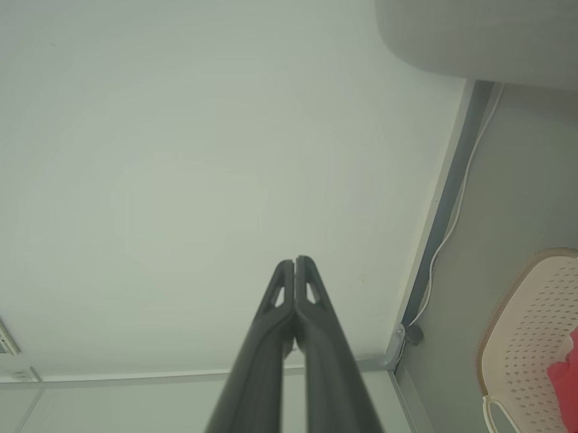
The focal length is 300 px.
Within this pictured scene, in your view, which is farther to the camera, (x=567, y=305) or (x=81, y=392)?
(x=81, y=392)

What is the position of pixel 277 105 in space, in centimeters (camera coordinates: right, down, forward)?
(-2.6, -23.6, 65.2)

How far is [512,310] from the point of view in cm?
43.3

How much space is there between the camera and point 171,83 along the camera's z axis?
2.007 ft

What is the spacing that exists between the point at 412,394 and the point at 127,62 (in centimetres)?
122.2

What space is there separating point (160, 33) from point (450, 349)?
101.4 centimetres

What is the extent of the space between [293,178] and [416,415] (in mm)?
853

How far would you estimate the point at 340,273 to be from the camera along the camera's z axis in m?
0.880

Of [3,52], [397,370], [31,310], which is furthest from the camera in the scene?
[397,370]

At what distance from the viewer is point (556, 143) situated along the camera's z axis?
1.683ft

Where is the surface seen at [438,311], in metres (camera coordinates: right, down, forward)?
(0.444, 0.284, 0.860)

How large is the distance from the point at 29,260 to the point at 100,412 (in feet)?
1.732

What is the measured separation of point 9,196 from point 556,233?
1.129 m

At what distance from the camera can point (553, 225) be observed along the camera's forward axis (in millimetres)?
510

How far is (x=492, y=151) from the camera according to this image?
669mm

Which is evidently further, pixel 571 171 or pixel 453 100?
pixel 453 100

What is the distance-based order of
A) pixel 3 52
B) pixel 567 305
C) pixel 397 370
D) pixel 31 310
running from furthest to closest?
pixel 397 370 → pixel 31 310 → pixel 3 52 → pixel 567 305

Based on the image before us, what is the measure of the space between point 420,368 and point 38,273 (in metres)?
1.181

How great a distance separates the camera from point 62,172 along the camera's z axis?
0.664 meters

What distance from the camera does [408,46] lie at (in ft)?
1.255

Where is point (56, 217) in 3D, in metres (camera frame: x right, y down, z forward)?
(-0.561, 0.002, 0.709)

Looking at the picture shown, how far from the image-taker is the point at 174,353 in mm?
954
